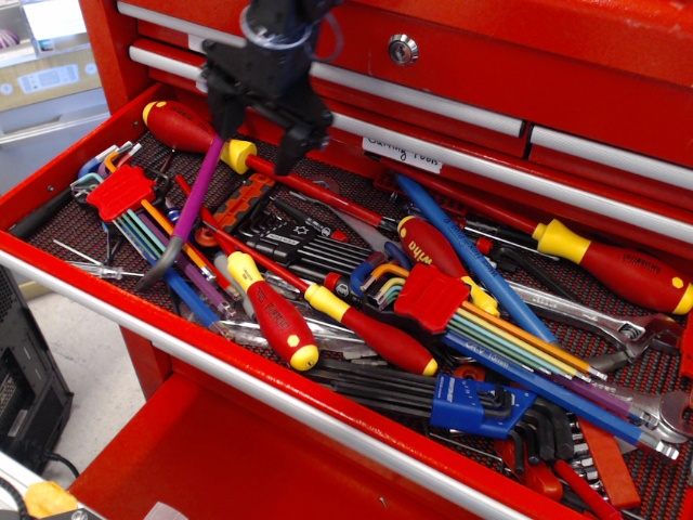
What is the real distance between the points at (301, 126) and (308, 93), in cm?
2.1
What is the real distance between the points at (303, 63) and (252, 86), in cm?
3.6
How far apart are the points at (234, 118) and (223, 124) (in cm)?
1.4
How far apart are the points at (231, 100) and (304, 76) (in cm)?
5.6
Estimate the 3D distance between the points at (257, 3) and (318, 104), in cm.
7.7
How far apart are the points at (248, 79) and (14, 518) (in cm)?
27.5
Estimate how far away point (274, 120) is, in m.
0.44
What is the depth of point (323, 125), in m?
0.42
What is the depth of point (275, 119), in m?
0.44
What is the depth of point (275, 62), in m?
0.39
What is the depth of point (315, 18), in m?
0.37
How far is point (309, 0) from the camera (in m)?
0.35
